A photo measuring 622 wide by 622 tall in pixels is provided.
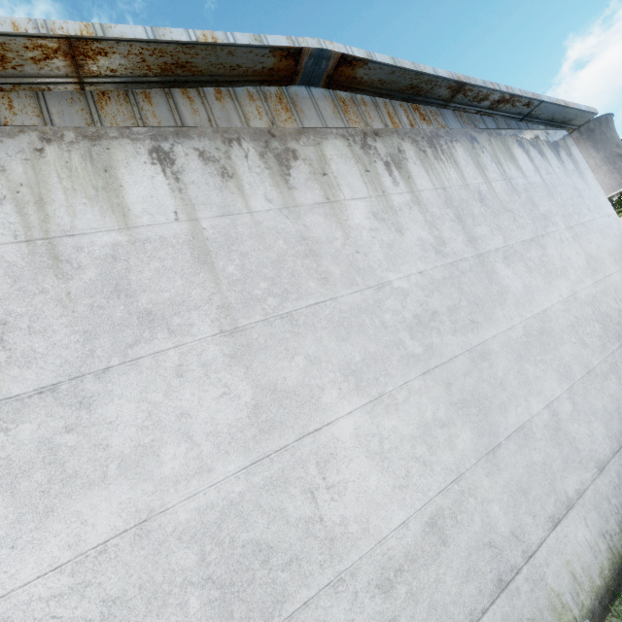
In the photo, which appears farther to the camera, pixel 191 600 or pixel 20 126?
pixel 20 126

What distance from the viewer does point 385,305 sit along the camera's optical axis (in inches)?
172

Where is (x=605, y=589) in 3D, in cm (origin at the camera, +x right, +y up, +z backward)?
(414, -391, -436)

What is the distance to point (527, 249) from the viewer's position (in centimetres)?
617

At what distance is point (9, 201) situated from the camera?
9.75ft

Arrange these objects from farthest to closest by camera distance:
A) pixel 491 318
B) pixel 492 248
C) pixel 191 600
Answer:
pixel 492 248
pixel 491 318
pixel 191 600

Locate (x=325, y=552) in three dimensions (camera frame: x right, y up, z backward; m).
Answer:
(0.14, -2.42, -3.12)

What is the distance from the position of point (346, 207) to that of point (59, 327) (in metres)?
3.74

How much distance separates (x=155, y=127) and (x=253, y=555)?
4796 millimetres

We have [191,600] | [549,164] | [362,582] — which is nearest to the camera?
[191,600]

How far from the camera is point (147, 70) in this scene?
3.72 metres

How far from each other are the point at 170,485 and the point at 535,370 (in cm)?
555

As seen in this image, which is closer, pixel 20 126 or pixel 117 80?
pixel 20 126

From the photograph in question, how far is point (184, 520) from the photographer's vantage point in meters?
2.76

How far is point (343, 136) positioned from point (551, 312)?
4976 millimetres

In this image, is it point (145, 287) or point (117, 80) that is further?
point (117, 80)

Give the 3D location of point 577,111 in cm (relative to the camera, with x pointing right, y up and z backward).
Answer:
(689, 516, -803)

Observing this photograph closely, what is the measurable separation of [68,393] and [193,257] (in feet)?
5.70

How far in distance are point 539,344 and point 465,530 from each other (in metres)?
3.39

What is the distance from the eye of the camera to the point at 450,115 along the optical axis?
259 inches

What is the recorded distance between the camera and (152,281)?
3254 millimetres

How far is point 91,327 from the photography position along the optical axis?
292cm

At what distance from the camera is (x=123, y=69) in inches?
141
